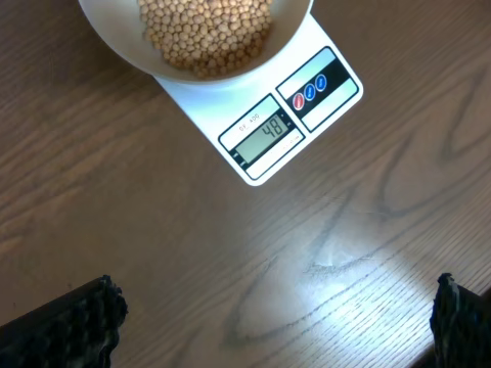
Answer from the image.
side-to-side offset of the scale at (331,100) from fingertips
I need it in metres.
Right: 0.050 metres.
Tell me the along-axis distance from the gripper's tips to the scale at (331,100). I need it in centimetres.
Roughly 26.0 centimetres.
